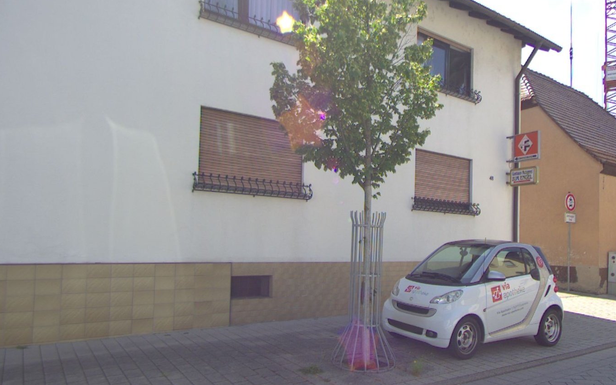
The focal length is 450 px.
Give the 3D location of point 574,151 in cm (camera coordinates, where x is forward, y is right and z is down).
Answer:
(1511, 936, -141)

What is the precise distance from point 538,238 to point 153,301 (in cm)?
1419

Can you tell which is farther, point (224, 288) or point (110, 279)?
point (224, 288)

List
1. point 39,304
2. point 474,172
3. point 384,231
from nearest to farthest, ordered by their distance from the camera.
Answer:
point 39,304 < point 384,231 < point 474,172

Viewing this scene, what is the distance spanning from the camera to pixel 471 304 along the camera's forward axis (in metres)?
5.78

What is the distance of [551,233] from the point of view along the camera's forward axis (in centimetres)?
1554

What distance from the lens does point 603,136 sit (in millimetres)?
17588

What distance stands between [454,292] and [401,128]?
7.41 feet

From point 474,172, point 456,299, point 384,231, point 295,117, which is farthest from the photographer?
point 474,172

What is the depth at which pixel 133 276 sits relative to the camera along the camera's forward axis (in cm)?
690

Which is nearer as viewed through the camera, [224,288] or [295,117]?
[295,117]

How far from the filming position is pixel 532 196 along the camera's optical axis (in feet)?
53.6

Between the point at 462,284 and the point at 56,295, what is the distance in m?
5.52

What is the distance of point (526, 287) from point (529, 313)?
366 millimetres

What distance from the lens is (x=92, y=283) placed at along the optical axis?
6622 mm

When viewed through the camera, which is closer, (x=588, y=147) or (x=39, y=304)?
(x=39, y=304)

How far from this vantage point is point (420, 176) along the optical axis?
407 inches

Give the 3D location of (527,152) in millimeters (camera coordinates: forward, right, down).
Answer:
(11215, 5678, -1001)

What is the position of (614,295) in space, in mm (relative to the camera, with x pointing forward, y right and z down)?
(12686, 9290, 2991)

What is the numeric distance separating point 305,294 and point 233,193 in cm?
228

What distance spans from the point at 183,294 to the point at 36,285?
6.38 feet

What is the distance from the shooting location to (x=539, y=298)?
6.51 meters

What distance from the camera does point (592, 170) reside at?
14509 mm
